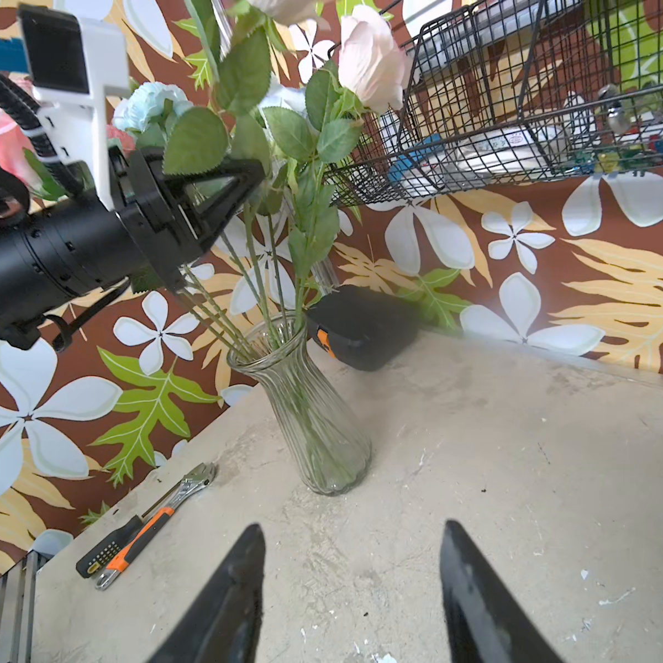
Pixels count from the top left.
Operator: from the fingertips, is the vase at pixel (309, 412) under 6 inches away
(Y/N)
Robot: N
